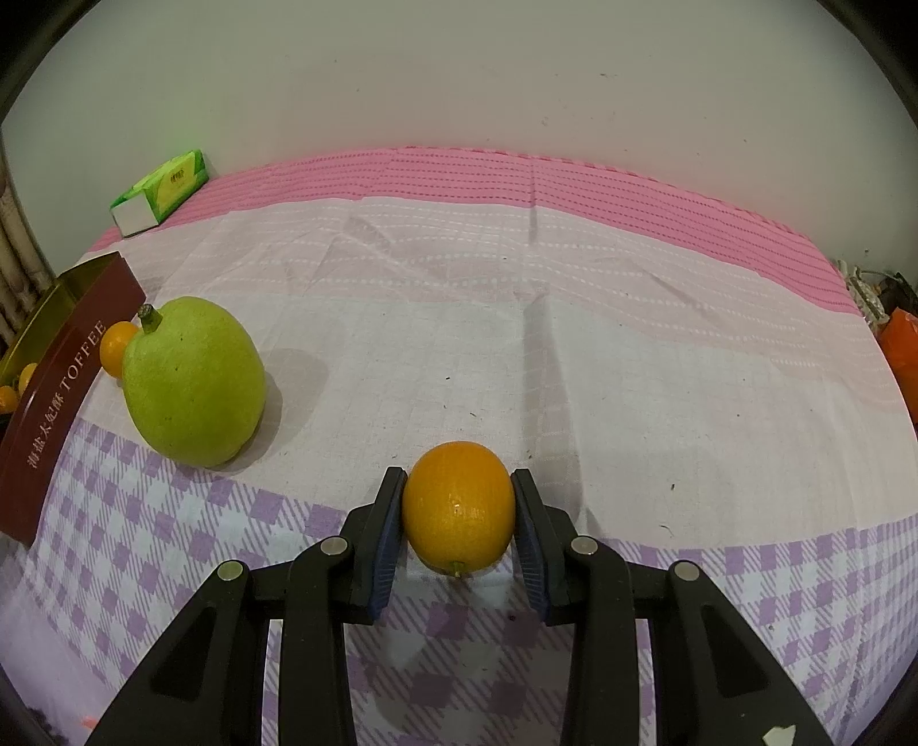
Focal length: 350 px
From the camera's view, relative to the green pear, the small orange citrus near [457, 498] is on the right.
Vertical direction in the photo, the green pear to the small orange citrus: down.
